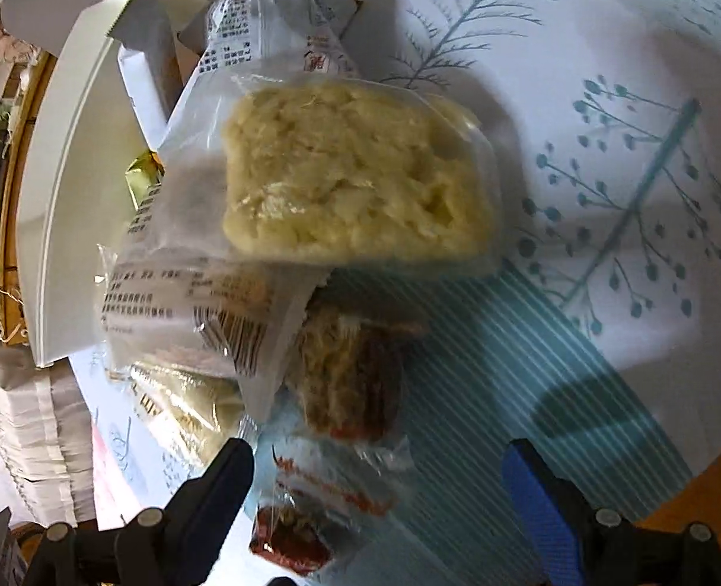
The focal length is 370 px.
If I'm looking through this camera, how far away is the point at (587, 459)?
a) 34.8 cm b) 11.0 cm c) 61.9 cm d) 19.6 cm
b) 11.0 cm

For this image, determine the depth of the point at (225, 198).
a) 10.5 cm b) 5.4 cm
a) 10.5 cm

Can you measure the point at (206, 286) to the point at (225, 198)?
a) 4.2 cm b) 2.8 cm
b) 2.8 cm

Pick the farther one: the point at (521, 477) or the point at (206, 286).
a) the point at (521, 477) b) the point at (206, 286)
b) the point at (206, 286)

